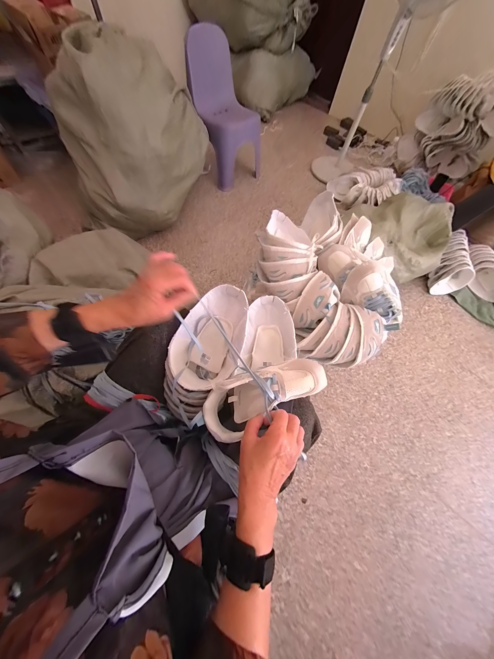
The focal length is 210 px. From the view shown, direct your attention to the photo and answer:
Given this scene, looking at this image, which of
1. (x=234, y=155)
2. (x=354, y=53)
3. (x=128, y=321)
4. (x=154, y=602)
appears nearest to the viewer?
(x=154, y=602)

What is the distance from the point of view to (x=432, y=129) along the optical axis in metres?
1.341

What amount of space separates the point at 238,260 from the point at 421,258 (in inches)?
33.42

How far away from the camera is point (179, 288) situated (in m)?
0.324

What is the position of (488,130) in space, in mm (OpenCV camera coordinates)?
(1455, -1202, 1274)

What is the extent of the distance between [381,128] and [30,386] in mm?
2503

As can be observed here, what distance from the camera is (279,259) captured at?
0.542m

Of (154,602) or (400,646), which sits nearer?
(154,602)

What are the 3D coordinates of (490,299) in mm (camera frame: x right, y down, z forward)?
(1333, -162, 1154)

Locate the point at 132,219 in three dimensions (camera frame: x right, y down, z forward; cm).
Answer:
(-57.5, -55.1, 106.2)

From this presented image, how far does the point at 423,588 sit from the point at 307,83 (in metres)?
2.821

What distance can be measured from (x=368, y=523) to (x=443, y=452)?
41.9cm

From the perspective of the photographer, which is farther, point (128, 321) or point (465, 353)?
point (465, 353)

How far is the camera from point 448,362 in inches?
39.25

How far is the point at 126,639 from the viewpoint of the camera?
16.9 cm

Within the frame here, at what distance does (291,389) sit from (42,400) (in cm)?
56.2

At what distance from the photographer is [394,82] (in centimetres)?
148.2

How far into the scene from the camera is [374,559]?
67.5 centimetres

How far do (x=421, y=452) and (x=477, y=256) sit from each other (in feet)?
3.609

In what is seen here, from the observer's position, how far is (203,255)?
1.145 meters

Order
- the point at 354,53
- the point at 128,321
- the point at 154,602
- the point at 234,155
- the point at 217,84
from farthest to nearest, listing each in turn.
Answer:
1. the point at 354,53
2. the point at 234,155
3. the point at 217,84
4. the point at 128,321
5. the point at 154,602

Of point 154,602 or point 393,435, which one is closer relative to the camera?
point 154,602

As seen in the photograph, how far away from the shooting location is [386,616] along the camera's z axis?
0.625 m
